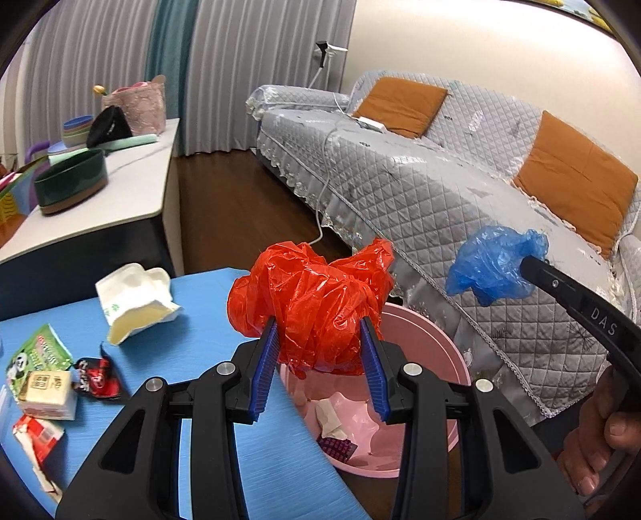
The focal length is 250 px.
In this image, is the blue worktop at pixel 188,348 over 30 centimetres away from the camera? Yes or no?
no
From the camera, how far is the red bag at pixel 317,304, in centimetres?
roughly 11.0 centimetres
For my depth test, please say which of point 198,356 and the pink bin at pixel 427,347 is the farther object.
the pink bin at pixel 427,347
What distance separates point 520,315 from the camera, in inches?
roughly 13.9 inches
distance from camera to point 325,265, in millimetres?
roughly 125 millimetres
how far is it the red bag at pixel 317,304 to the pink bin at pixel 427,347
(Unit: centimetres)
roughly 30.1 centimetres
